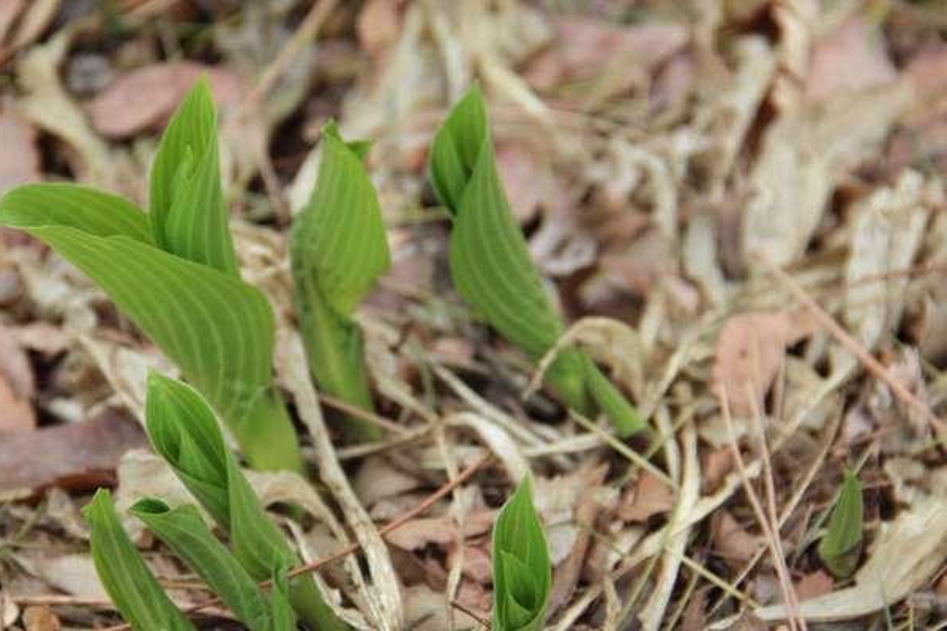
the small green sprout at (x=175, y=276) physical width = 3.5 cm
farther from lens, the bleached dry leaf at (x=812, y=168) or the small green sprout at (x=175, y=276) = the bleached dry leaf
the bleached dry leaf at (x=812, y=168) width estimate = 3.1 cm
